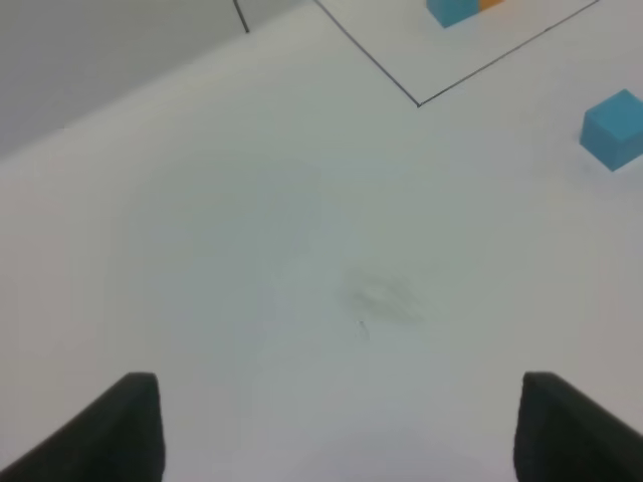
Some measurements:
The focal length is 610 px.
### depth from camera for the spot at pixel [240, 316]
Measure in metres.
0.514 metres

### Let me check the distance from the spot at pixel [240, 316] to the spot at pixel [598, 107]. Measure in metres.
0.339 metres

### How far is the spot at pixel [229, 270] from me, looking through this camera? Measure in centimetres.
54.1 centimetres

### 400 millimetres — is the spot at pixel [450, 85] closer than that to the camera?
No

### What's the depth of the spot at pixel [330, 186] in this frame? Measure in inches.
22.0 inches

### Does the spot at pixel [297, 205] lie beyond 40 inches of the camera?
No

